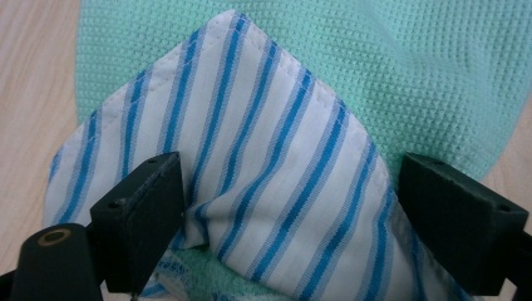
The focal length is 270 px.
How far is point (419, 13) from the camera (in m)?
0.107
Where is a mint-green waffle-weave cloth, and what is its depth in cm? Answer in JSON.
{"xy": [423, 62], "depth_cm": 10.8}
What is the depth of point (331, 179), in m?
0.086
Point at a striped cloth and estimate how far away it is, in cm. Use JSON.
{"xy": [294, 213], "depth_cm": 8.5}
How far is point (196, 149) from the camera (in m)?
0.094
